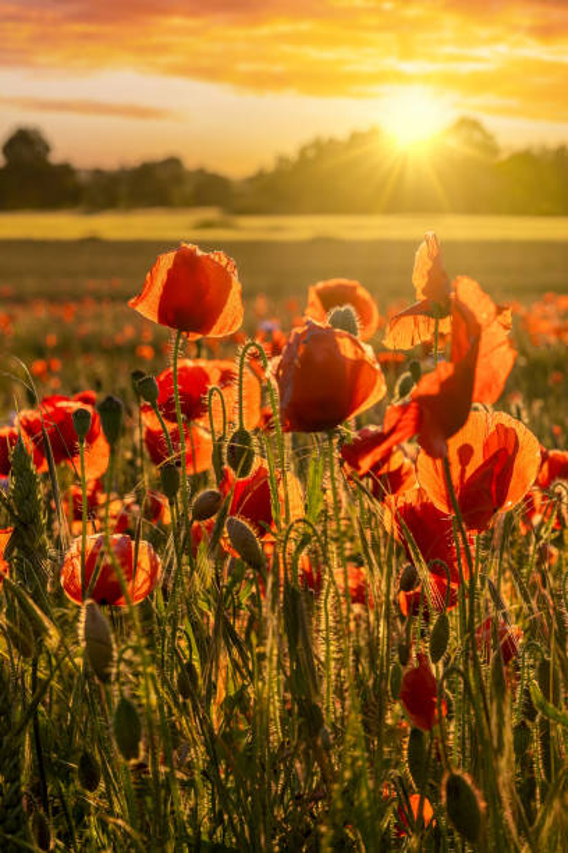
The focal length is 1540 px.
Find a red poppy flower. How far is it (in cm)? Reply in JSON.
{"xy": [430, 549], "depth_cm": 55.4}
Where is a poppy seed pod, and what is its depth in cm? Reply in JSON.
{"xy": [98, 641], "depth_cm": 44.8}
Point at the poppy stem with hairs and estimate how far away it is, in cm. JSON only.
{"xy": [181, 428], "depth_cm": 54.6}
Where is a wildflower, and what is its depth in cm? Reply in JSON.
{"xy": [483, 467], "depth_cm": 50.5}
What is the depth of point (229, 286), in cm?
58.3
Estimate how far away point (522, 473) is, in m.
0.511
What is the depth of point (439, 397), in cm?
43.7
